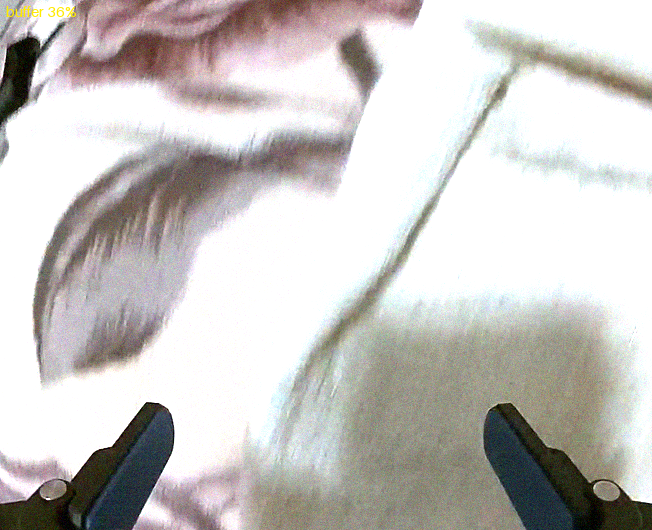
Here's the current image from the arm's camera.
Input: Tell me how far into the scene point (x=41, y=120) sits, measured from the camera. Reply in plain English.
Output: The distance between the lens and point (x=41, y=120) is 29.8 cm.
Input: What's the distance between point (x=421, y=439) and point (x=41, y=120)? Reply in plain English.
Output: In the real scene, point (x=421, y=439) and point (x=41, y=120) are separated by 40.9 cm, point to point.
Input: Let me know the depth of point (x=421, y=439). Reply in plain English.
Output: The depth of point (x=421, y=439) is 13.8 cm.
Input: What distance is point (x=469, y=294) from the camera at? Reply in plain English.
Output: From the viewpoint of this photo, point (x=469, y=294) is 14.2 cm away.
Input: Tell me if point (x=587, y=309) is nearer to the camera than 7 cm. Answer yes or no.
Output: no
